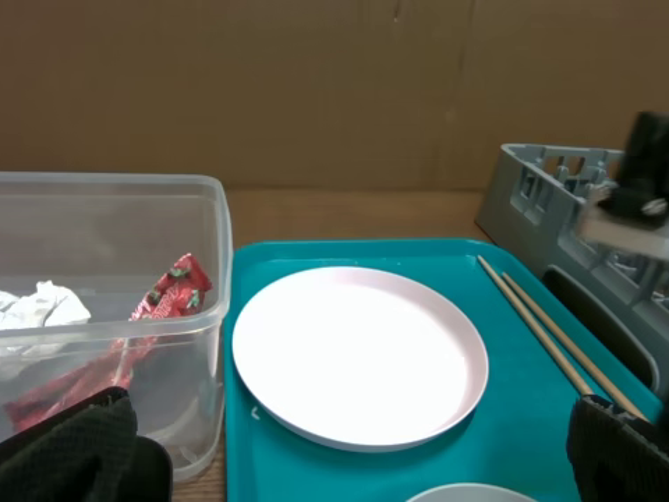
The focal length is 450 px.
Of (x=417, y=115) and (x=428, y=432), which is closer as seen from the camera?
(x=428, y=432)

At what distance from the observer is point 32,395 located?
21.2cm

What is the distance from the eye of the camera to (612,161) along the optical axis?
586 mm

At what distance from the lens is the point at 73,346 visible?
0.654ft

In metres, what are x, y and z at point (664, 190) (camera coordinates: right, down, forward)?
(0.132, -0.024, 0.174)

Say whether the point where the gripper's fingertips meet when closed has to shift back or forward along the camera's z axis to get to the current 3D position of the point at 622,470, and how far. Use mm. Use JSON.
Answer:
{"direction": "back", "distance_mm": 20}

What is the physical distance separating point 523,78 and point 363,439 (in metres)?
0.543

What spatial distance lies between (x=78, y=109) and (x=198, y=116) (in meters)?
0.132

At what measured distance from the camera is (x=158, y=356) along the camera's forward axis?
21.3cm

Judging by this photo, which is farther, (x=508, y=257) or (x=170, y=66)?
(x=170, y=66)

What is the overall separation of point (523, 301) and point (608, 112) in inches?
16.25

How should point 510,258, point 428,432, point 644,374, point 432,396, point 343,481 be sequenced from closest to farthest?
point 343,481
point 428,432
point 432,396
point 644,374
point 510,258

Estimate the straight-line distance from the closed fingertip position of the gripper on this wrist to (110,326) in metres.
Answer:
0.148

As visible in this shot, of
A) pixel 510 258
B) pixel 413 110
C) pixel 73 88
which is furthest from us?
pixel 413 110

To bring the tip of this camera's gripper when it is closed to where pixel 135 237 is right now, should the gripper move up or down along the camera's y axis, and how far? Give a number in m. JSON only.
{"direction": "up", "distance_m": 0.045}

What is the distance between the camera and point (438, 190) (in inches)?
26.28

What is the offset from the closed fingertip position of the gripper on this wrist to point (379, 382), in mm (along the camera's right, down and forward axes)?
(29, 59, 223)

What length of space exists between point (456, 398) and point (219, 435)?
0.511 feet

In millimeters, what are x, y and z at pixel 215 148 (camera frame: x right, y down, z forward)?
(-150, -130, 581)

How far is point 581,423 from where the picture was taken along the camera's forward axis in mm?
89

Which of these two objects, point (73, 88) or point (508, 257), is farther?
point (73, 88)

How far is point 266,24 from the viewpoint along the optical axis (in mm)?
517

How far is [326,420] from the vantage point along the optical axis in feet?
0.938

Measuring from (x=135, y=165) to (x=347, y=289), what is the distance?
34.3 centimetres

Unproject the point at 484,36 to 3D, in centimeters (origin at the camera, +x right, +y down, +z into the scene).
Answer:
(19.1, -27.2, 56.6)

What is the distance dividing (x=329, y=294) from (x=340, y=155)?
276 millimetres

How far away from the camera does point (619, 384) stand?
0.335 m
